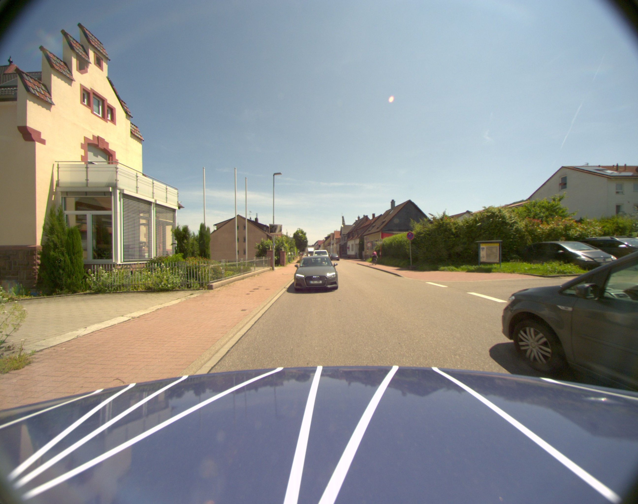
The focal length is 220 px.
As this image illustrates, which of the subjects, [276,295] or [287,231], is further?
[287,231]

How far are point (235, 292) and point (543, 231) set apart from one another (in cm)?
1968

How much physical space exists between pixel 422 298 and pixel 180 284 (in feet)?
30.2

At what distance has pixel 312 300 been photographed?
7.87 meters

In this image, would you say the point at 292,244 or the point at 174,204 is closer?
the point at 174,204

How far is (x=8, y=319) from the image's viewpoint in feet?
10.5

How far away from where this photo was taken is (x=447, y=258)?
15999 millimetres

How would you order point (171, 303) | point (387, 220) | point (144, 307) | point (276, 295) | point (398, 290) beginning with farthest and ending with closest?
1. point (387, 220)
2. point (398, 290)
3. point (276, 295)
4. point (171, 303)
5. point (144, 307)

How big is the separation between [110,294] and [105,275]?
80 cm

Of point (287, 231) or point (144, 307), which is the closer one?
point (144, 307)

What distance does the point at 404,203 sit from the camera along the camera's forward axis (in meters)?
35.9

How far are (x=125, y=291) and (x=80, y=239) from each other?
3001 mm

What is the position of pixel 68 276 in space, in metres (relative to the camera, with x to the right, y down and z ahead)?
(-9.86, 0.85, 8.78)

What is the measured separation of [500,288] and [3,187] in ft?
68.4

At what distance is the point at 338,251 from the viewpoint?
7528cm

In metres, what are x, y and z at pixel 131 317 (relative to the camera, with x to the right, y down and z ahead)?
(-4.82, 1.60, 5.73)

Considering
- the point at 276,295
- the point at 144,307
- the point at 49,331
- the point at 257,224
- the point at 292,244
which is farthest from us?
the point at 257,224

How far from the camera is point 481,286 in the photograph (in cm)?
967

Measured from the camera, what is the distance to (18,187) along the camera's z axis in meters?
9.29

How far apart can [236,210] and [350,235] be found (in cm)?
4478

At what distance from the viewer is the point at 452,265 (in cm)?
1578

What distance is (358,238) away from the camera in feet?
160

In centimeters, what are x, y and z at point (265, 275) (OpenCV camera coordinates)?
(-379, 147, 1551)
